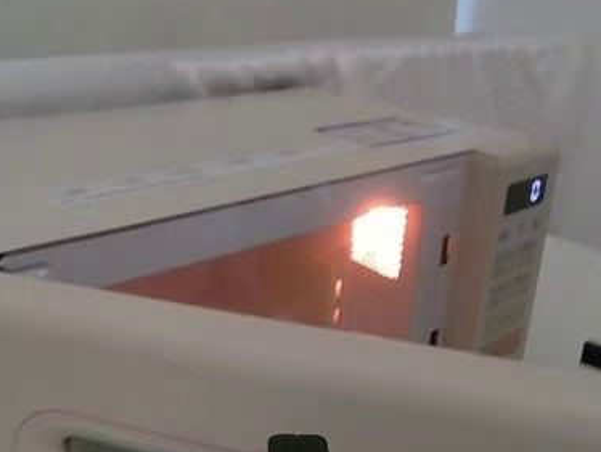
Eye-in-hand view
**Question:** Give a pixel on a door, and its distance along the optical axis in centimetres.
**Answer:** (222, 378), 19.0 cm

